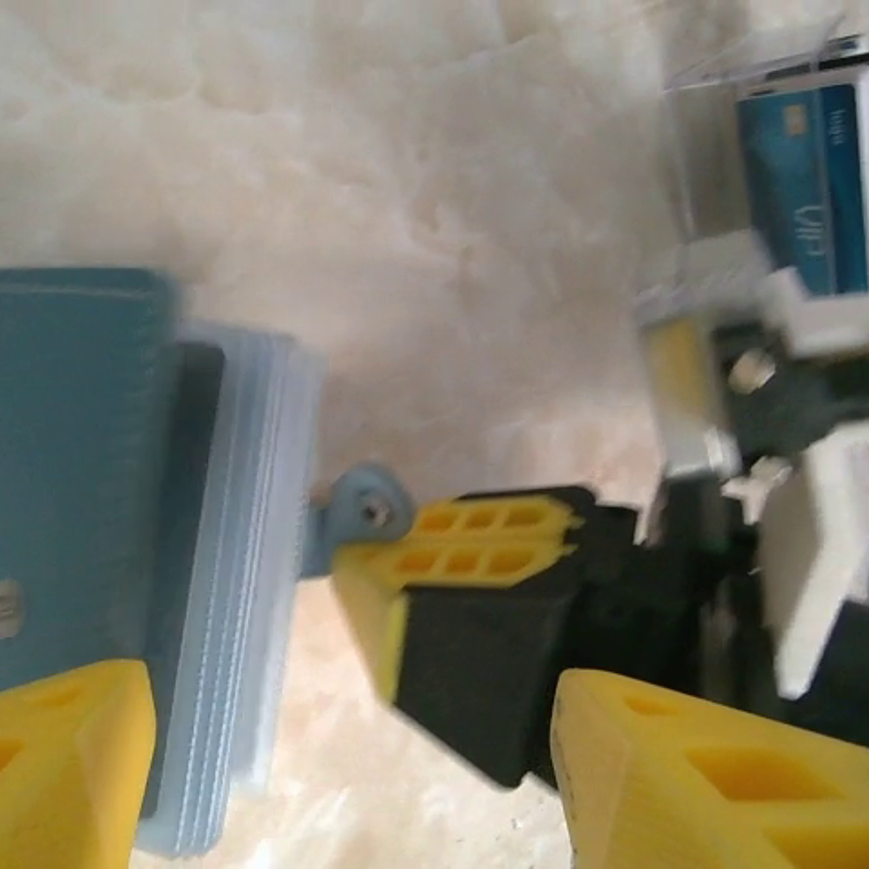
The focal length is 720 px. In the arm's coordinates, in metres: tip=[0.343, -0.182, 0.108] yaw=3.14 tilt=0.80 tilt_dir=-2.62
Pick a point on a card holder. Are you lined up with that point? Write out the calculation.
Card holder: at (33, 525)
Where the gripper would land if lowered vertically: (80, 560)
Gap right in the image ≈ -0.021 m
Gap up in the image ≈ 0.016 m
Image right, in the arm's axes = (cos(yaw), sin(yaw)) = (cos(3.14), sin(3.14)) = (-1.000, 0.002)
Image up, in the arm's axes = (-sin(yaw), cos(yaw)) = (-0.002, -1.000)
Move = gap right × image right + gap up × image up = -0.021 × (-1.000, 0.002) + 0.016 × (-0.002, -1.000) = (0.021, -0.016) m
New position = tip + move = (0.343, -0.182) + (0.021, -0.016) = (0.364, -0.198) m
Distance to move = √(0.021² + (-0.016)²) = 0.026 m
Lined up (within 0.02 m)? 0.026 ≥ 0.02, so no
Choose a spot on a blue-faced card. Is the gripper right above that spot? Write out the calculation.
Blue-faced card: at (806, 172)
Where the gripper would land if lowered vertically: (80, 560)
Gap right in the image ≈ 0.261 m
Gap up in the image ≈ 0.124 m
Image right, in the arm's axes = (cos(yaw), sin(yaw)) = (cos(3.14), sin(3.14)) = (-1.000, 0.002)
Image up, in the arm's axes = (-sin(yaw), cos(yaw)) = (-0.002, -1.000)
Move = gap right × image right + gap up × image up = 0.261 × (-1.000, 0.002) + 0.124 × (-0.002, -1.000) = (-0.261, -0.123) m
New position = tip + move = (0.343, -0.182) + (-0.261, -0.123) = (0.082, -0.305) m
Distance to move = √((-0.261)² + (-0.123)²) = 0.289 m
Lined up (within 0.02 m)? 0.289 ≥ 0.02, so no
